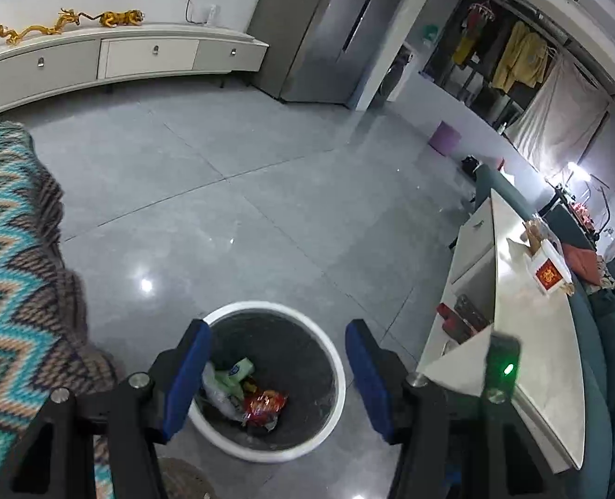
> Given point (339, 107) and point (291, 172), return the one closer to the camera.
Point (291, 172).
> If I'm looking through this camera, how far away is point (131, 281)?
0.622 metres.
> Point to a grey tiled floor. If it isn't there, say "missing".
(273, 197)
> Depth of the pale green packet from the viewer? If it isn't there, say "missing".
0.487 metres.
> Is it the case that the long white cabinet located at (119, 62) lies farther from the camera than point (181, 365)? Reply YES or NO. If it isn't there, say "missing".
YES.
